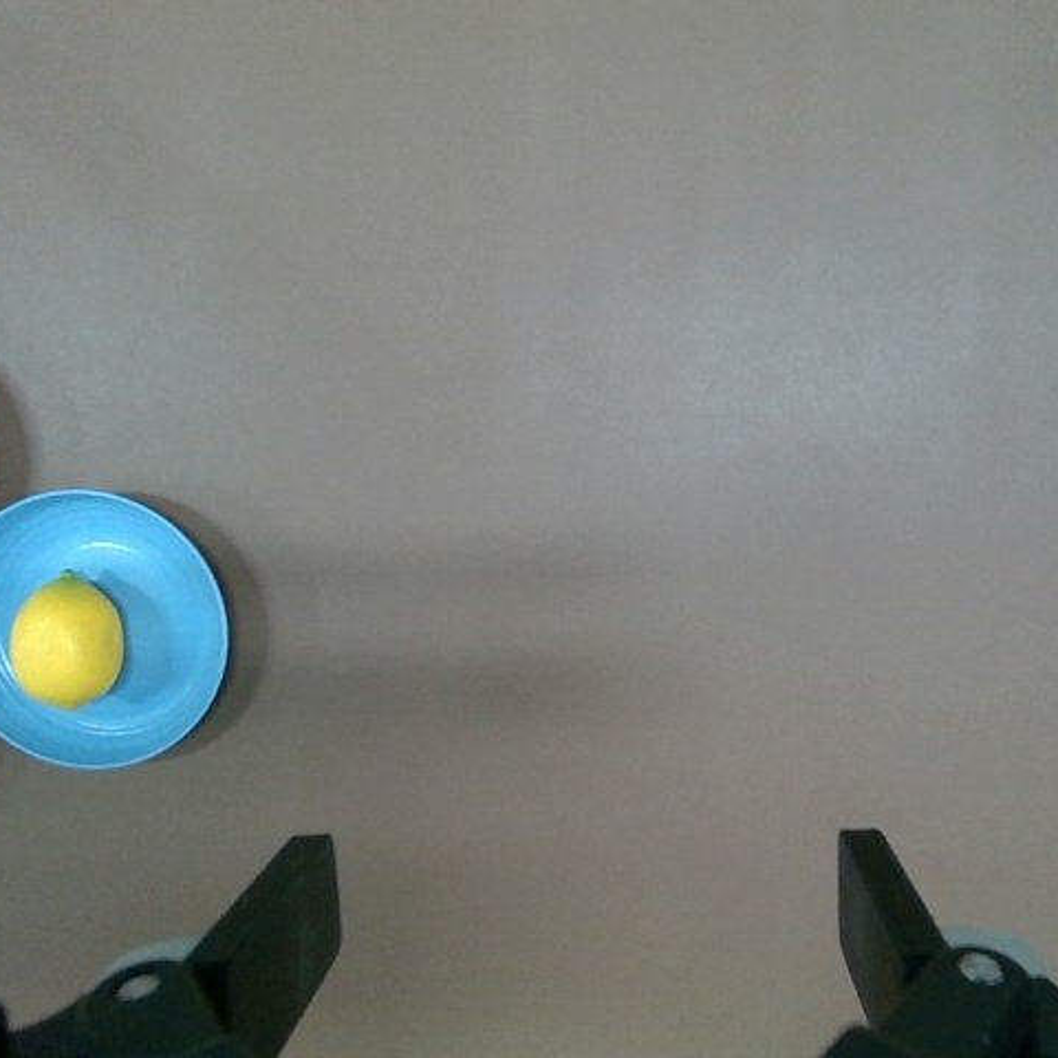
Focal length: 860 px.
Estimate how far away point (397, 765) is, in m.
0.627
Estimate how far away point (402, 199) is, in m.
0.584
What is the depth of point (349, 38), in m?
0.573
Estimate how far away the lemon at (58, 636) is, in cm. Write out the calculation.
Actual size: about 7.6 cm
Edges: (26, 604), (111, 688)
Size in pixels = sqrt((111 - 26)^2 + (688 - 604)^2) = 120 px
Depth = focal length * actual size / size in pixels = 860 * 7.6 / 120 = 54.5 cm
